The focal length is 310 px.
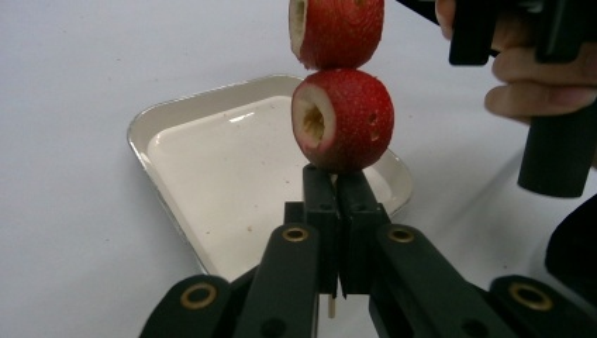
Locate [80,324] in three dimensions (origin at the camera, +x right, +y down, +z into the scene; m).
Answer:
(-0.096, 0.068, 0.134)

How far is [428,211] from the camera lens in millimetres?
218

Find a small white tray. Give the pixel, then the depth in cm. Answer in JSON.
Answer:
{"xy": [211, 190], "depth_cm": 18.9}

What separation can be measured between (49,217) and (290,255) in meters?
0.16

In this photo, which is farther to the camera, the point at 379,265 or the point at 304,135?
the point at 304,135

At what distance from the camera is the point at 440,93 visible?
13.09 inches

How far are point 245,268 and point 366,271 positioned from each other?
3.97 inches

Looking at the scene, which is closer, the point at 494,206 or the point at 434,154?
the point at 494,206

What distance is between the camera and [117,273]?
15.0 centimetres

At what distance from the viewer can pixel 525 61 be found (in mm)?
130

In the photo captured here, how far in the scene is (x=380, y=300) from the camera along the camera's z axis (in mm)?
72

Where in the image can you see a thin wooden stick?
(331,307)

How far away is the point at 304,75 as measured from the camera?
0.987ft

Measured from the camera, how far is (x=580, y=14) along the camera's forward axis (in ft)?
0.33

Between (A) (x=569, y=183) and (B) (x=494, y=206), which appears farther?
(B) (x=494, y=206)

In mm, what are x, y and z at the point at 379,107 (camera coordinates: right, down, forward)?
(22, -16, 82)

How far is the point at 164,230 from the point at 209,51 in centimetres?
19.4

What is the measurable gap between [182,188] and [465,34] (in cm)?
17.4

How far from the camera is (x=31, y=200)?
165 millimetres
